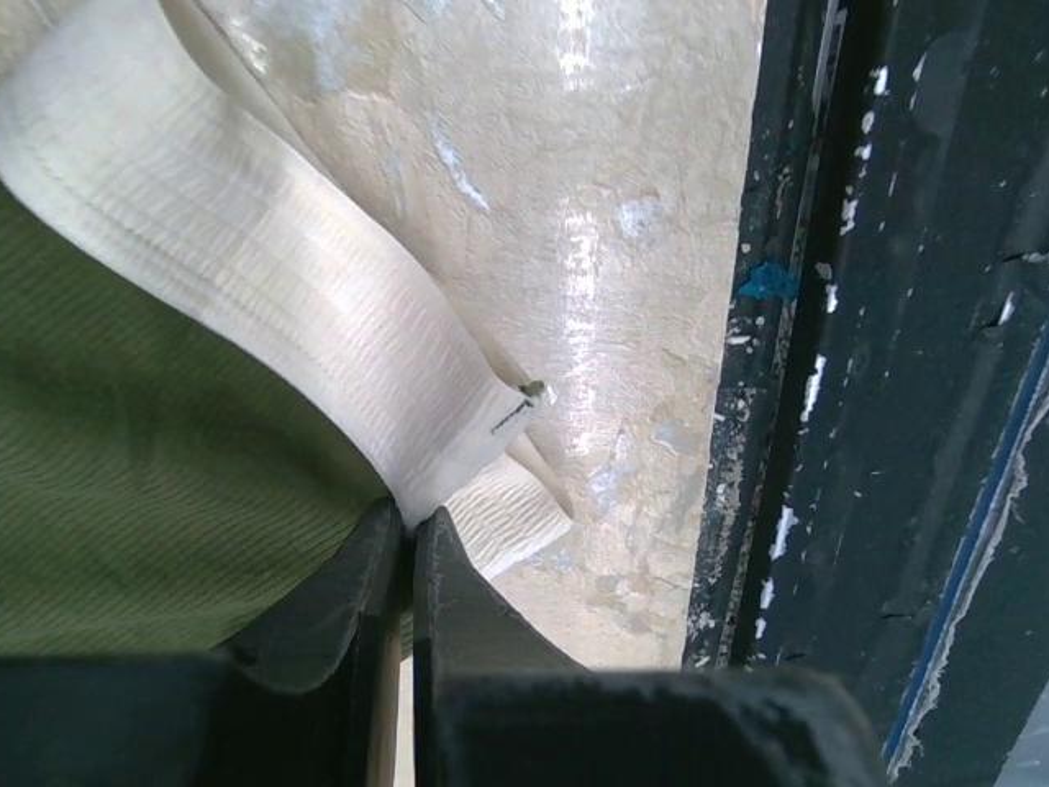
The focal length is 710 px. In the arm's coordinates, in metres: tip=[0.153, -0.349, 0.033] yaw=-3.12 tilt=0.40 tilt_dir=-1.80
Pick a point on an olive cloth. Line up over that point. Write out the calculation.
Olive cloth: pixel (46, 482)
Going straight down, the gripper lands at: (407, 460)
Gap right in the image: about -0.081 m
Gap up in the image: about 0.000 m
Image right, in the arm's axes = (cos(yaw), sin(yaw)) = (cos(-3.12), sin(-3.12)) = (-1.000, -0.022)
Image up, in the arm's axes = (-sin(yaw), cos(yaw)) = (0.022, -1.000)
Move = gap right * image right + gap up * image up = -0.081 * (-1.000, -0.022) + 0.000 * (0.022, -1.000) = (0.081, 0.002) m
Target = tip + move = (0.153, -0.349) + (0.081, 0.002) = (0.234, -0.347) m
Length of the move = sqrt(0.081^2 + 0.002^2) = 0.081 m
Lined up already (within 0.02 m)? 0.081 >= 0.02, so no
